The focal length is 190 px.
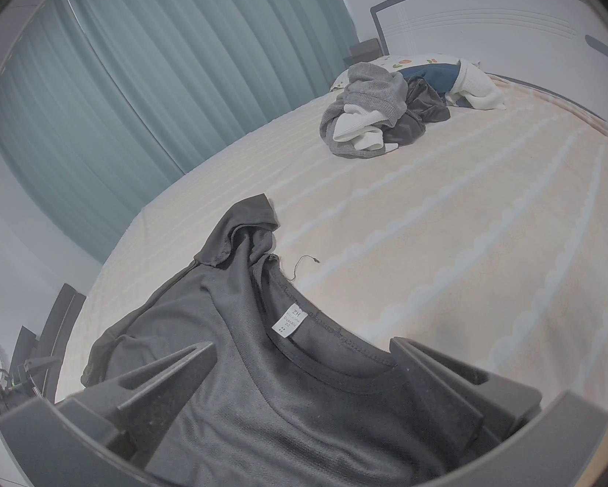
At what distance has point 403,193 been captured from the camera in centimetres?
22.5

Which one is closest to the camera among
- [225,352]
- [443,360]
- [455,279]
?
[443,360]

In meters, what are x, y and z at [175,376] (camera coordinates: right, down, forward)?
(-0.049, 0.050, 0.054)

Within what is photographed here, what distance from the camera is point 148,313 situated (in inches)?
10.21

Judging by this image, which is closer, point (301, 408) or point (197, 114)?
point (301, 408)

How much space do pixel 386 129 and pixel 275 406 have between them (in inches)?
15.51

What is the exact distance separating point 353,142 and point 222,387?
395 millimetres

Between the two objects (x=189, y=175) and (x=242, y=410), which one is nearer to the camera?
(x=242, y=410)

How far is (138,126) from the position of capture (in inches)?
39.34

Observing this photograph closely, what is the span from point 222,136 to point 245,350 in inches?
60.62

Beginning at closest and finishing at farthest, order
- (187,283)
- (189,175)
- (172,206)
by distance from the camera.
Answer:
1. (187,283)
2. (172,206)
3. (189,175)

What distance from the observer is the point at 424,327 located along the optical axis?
0.415ft

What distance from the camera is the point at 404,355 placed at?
0.078 metres

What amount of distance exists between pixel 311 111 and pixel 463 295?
0.913 meters

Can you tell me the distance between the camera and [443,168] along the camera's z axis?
0.226 meters

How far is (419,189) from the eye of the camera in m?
0.218

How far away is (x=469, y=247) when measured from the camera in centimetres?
14.8

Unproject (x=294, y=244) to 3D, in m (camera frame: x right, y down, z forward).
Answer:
(-0.012, 0.002, 0.239)

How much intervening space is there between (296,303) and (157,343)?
0.216 meters

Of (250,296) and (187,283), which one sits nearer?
(250,296)

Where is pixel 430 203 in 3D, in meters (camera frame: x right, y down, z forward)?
(0.148, -0.047, 0.198)

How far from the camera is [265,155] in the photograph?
0.541 m

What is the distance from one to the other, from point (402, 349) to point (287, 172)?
0.379 metres
